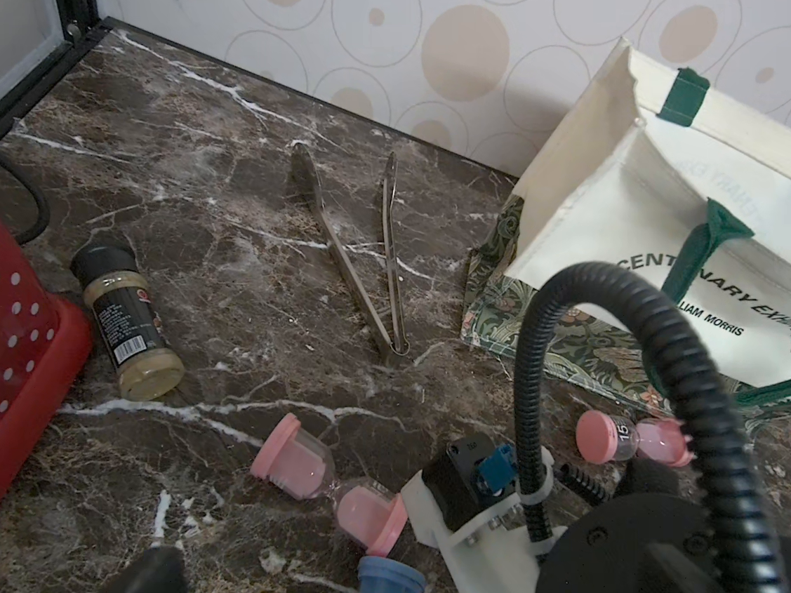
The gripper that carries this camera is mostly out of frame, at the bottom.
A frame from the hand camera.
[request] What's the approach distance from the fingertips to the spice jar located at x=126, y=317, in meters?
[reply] 0.215 meters
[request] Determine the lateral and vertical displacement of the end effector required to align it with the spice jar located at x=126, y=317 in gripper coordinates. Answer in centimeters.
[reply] 18.6 centimeters to the left, 6.0 centimeters down
